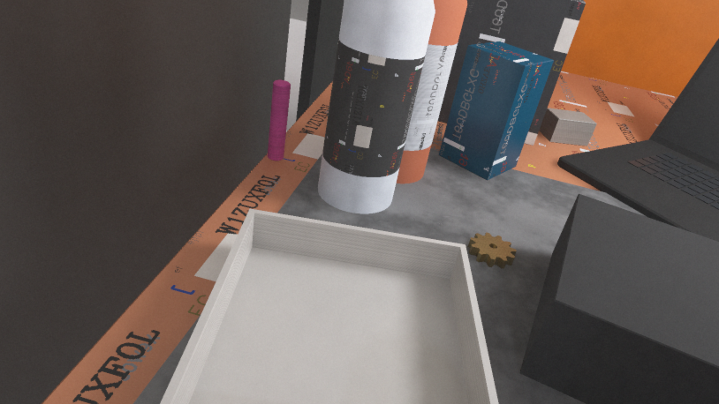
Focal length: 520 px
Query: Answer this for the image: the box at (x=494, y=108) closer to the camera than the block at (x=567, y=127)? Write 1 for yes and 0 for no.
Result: 1
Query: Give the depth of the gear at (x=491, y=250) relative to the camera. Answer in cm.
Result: 45.8 centimetres
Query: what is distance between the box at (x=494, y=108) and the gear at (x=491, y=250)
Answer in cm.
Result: 18.3 centimetres
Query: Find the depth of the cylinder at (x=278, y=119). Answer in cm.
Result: 53.3 centimetres
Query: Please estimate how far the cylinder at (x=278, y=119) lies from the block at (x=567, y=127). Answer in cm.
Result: 43.2 centimetres
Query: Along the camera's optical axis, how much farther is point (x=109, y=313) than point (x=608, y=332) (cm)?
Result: 44.5 centimetres
